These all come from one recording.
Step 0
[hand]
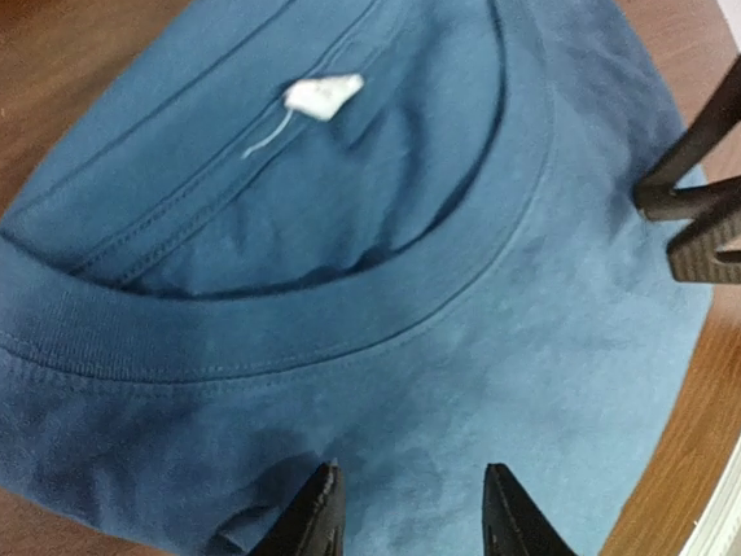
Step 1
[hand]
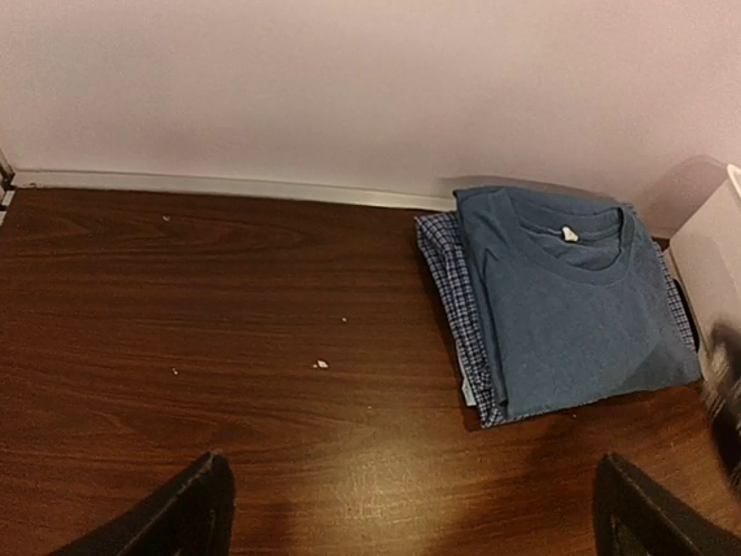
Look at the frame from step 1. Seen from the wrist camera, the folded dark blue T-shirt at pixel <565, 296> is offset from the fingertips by 142 mm to the right.
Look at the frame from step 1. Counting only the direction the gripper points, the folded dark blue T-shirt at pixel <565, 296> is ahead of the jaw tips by 278 mm.
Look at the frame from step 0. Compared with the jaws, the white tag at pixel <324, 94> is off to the left.
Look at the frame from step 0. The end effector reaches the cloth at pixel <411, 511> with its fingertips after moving 0 mm to the left, 22 mm down and 6 mm forward.
